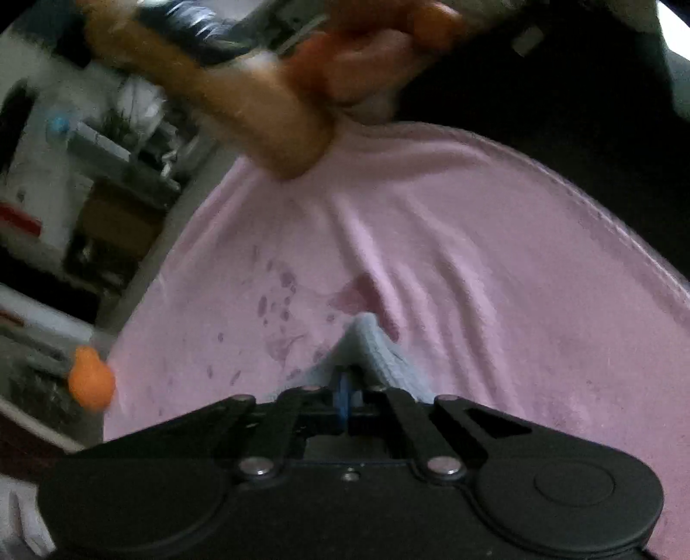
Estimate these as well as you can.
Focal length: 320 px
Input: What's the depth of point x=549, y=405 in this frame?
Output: 107 millimeters
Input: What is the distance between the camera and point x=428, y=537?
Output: 37 millimeters
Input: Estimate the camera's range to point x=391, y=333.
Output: 169 millimeters
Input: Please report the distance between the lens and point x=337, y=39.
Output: 206 millimeters
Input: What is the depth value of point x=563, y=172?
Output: 128 millimeters
